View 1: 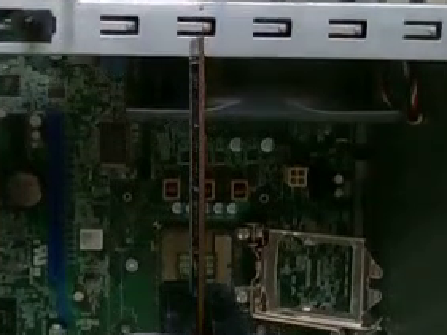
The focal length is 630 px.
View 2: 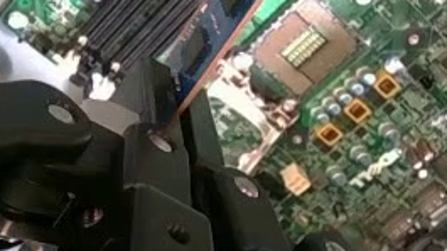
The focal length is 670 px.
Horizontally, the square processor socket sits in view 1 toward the right.
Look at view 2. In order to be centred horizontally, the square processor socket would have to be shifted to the left.
